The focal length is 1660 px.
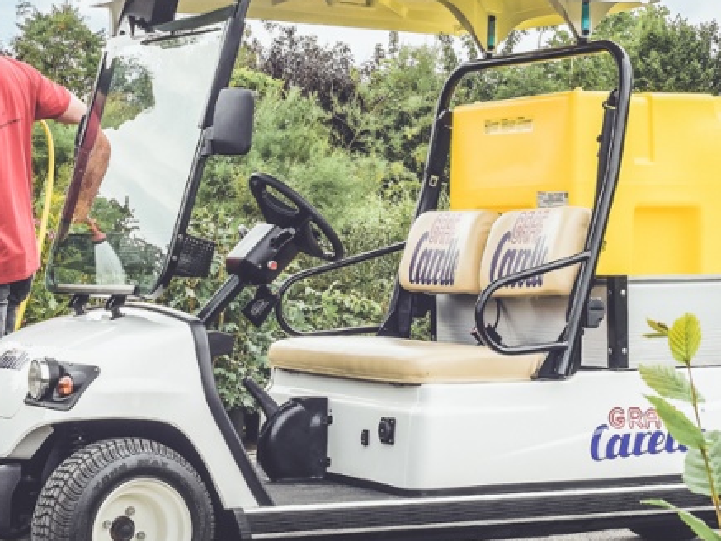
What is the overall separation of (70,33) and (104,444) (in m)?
13.3

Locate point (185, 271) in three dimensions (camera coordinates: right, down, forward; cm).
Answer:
(-61, 0, 579)

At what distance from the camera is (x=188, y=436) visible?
5431mm

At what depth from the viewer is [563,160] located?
20.7ft

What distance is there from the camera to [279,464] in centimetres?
595

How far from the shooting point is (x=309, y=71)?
20.8 meters

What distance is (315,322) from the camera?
9.71 meters

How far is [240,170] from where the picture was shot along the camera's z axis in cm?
1174

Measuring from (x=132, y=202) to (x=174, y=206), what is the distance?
0.30 metres

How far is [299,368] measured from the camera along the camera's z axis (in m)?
6.35

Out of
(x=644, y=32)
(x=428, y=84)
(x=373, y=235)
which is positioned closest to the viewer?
(x=373, y=235)

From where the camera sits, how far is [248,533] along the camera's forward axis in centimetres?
546

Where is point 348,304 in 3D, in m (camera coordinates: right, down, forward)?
(-0.07, 0.20, 9.87)

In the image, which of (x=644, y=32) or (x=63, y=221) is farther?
(x=644, y=32)

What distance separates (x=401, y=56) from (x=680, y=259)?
15.0 m

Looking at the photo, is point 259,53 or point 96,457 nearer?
point 96,457

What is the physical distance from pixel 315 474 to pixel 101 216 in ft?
4.10

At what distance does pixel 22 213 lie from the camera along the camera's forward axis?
22.3ft

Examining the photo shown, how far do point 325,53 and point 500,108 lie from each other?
48.7 feet

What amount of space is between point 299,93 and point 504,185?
1156cm

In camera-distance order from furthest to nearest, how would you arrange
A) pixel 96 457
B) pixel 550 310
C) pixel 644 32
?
pixel 644 32, pixel 550 310, pixel 96 457

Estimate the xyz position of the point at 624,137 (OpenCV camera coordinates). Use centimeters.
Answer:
(94, -48, 595)

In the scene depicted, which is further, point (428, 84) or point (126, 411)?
point (428, 84)
